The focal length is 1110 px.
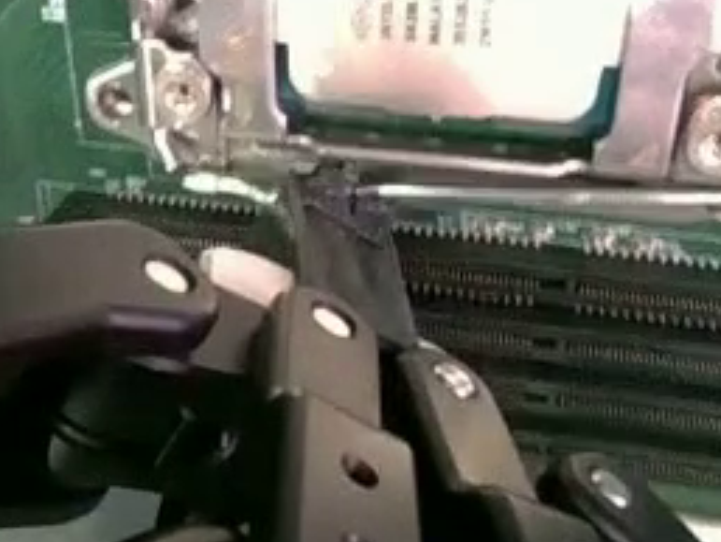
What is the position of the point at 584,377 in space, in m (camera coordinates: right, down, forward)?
(0.033, 0.016, 0.169)

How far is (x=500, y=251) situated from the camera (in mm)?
160

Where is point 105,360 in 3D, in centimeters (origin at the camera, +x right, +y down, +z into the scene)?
(-2.5, 0.9, 10.5)

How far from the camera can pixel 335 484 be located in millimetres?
89

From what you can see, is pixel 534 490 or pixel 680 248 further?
pixel 680 248

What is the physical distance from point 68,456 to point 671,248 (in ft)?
0.292

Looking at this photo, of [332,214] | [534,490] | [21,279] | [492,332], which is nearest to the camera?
[21,279]

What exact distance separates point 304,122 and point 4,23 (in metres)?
0.047

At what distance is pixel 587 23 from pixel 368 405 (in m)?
0.056

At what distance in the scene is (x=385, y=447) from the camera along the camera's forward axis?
0.328 ft

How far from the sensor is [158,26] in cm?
14.7

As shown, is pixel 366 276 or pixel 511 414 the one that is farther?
pixel 511 414

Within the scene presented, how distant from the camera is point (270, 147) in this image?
6.06 inches

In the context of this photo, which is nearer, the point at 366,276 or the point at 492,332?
the point at 366,276

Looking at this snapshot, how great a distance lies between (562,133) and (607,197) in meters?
0.011

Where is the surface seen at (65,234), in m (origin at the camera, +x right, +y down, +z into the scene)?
(-0.030, -0.004, 0.110)

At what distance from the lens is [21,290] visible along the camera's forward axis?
0.097 m

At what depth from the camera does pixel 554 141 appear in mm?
148

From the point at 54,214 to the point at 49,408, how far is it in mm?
67

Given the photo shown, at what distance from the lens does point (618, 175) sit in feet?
0.480

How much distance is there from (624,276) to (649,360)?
0.015 m

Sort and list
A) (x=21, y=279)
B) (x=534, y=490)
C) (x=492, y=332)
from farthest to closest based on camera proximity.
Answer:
(x=492, y=332) → (x=534, y=490) → (x=21, y=279)

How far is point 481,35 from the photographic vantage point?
13.7 centimetres
